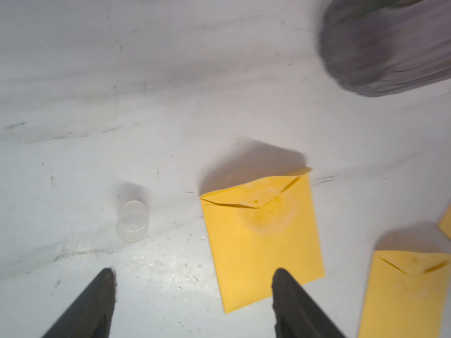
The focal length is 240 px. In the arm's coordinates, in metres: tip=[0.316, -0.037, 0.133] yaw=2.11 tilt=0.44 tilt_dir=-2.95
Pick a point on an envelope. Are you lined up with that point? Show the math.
Envelope: pixel (258, 215)
Spot straight below the gripper: (174, 196)
Offset right in the picture ≈ 0.081 m
Offset up in the picture ≈ -0.020 m
Picture right, in the arm's axes = (cos(yaw), sin(yaw)) = (cos(2.11), sin(2.11)) = (-0.513, 0.858)
Picture up, in the arm's axes = (-sin(yaw), cos(yaw)) = (-0.858, -0.513)
Move = offset right · picture right + offset up · picture up = 0.081 · (-0.513, 0.858) + (-0.020) · (-0.858, -0.513) = (-0.024, 0.080) m
New position = tip + move = (0.316, -0.037) + (-0.024, 0.080) = (0.292, 0.043) m
Length of the move = √((-0.024)² + 0.080²) = 0.084 m
Lined up (within 0.02 m)? 0.084 ≥ 0.02, so no
